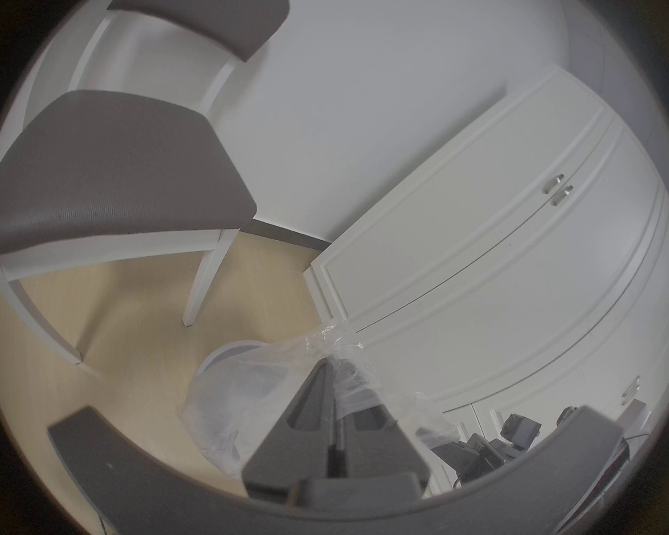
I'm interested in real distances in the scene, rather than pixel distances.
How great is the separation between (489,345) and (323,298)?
66.6 cm

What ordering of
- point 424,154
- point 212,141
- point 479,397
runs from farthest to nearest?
point 424,154 > point 479,397 > point 212,141

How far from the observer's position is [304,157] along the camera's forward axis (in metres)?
0.656

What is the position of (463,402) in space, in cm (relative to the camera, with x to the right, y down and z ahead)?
(41.3, 42.7, 41.1)

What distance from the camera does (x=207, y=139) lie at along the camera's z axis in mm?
224

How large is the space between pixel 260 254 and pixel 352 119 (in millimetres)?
684

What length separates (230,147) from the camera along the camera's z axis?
0.493 metres

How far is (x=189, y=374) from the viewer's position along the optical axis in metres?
0.346

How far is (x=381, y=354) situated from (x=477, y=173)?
0.703m

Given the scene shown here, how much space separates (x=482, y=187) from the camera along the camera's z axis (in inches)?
16.92

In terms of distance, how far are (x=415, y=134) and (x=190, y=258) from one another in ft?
3.546

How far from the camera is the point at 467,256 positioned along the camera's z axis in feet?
1.519

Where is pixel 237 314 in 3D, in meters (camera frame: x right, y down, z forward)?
(-0.326, 0.156, 0.556)

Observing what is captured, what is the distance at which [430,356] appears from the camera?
50.6 cm

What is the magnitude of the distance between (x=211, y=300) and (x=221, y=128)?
0.555 meters

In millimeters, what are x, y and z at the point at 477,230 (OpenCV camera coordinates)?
(427, -111, 445)

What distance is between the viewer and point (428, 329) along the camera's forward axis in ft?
1.718

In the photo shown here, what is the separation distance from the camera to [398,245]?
0.613 meters

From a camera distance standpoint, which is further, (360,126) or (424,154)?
(424,154)

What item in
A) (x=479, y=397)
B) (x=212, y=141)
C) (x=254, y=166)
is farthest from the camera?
(x=254, y=166)

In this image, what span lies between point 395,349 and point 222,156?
70.7 centimetres

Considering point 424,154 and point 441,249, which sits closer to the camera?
point 441,249

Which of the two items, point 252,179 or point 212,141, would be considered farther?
point 252,179
